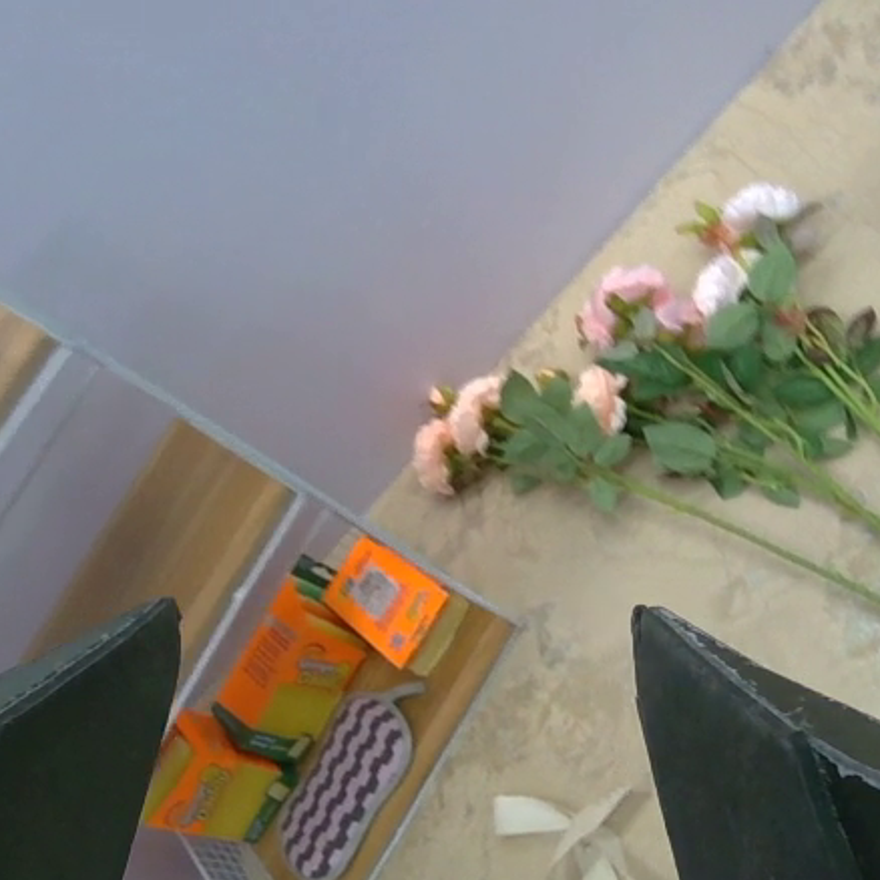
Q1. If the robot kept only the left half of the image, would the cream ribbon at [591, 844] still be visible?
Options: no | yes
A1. no

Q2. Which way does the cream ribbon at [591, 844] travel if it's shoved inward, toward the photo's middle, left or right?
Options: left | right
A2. left

